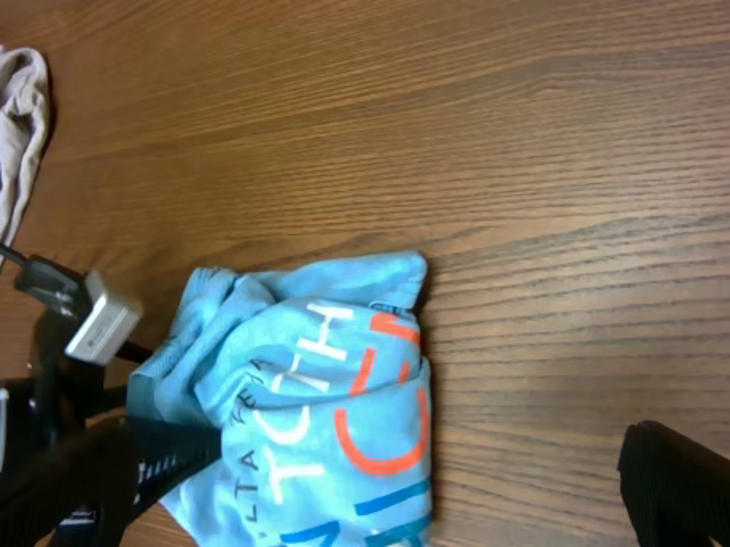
tcp to the light blue T-shirt located at (290, 364) along the approach axis, how far
A rough figure will do. Use a full sentence.
Answer: To be level with the light blue T-shirt located at (290, 364), the gripper must still advance 18 cm.
How far must the arm move sideways so the gripper is aligned with the light blue T-shirt located at (290, 364)? A rough figure will do. Use a full sentence.
Answer: The lateral shift required before the jaws line up with the light blue T-shirt located at (290, 364) is 5 cm to the left.
